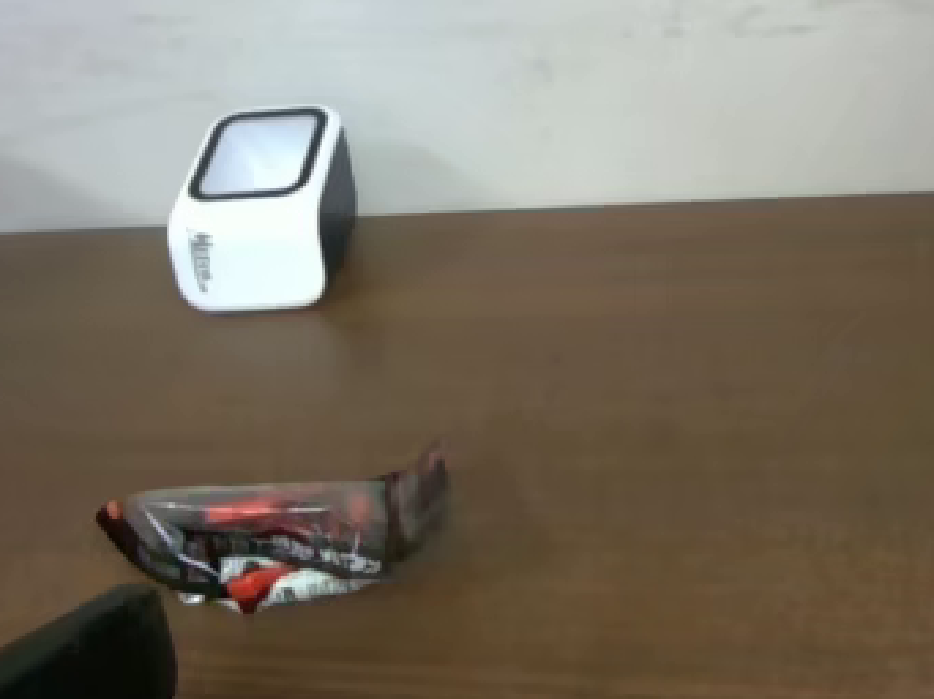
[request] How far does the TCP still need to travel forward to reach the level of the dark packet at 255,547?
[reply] 18.1 cm ahead.
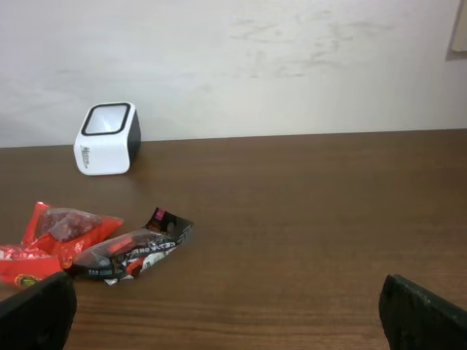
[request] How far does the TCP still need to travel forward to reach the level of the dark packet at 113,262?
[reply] 17.3 cm ahead.
